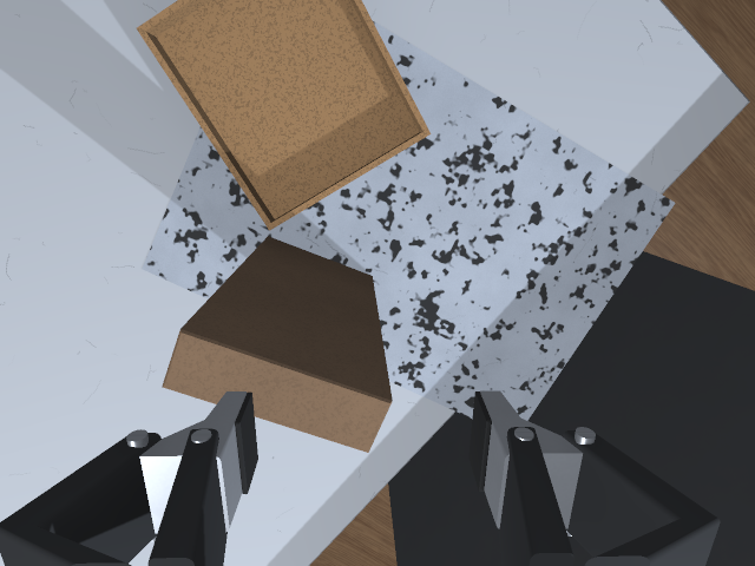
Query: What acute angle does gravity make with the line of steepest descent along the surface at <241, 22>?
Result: 90°.
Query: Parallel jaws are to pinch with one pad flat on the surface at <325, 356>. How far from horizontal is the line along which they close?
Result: 0°.
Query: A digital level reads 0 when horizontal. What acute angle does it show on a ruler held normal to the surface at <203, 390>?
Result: 90°.
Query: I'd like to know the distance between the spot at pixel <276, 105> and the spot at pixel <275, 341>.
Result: 18.0cm.
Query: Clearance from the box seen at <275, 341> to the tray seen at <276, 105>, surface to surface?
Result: 0.8cm.
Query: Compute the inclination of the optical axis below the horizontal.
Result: 74°.
